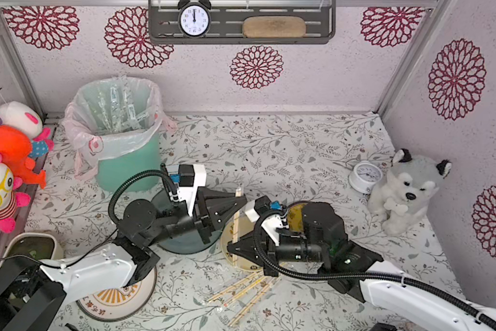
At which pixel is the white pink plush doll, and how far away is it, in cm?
(41, 138), 104.7 cm
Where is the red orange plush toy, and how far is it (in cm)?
(22, 164), 98.2 cm
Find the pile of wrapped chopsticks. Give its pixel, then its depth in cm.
(243, 296), 85.6 cm
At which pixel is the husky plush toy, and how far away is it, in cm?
(403, 197), 85.6 cm
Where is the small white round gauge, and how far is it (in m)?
(364, 175), 1.031 m
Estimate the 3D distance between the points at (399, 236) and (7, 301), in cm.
92.1
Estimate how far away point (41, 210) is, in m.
1.007
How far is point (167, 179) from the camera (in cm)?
60.5
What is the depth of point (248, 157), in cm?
112.4
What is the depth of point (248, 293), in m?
0.860
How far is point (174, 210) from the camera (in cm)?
67.6
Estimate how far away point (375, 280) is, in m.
0.566
